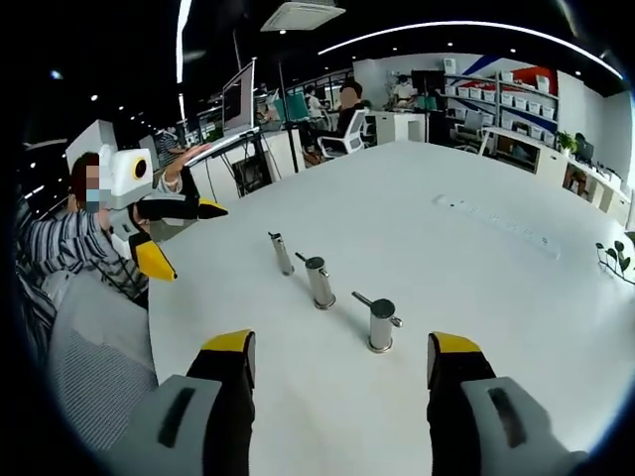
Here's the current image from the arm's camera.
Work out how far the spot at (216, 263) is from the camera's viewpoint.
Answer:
335mm.
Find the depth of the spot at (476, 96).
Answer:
2873mm.
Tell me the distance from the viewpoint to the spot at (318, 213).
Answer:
418mm.
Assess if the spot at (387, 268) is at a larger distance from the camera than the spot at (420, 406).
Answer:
Yes.
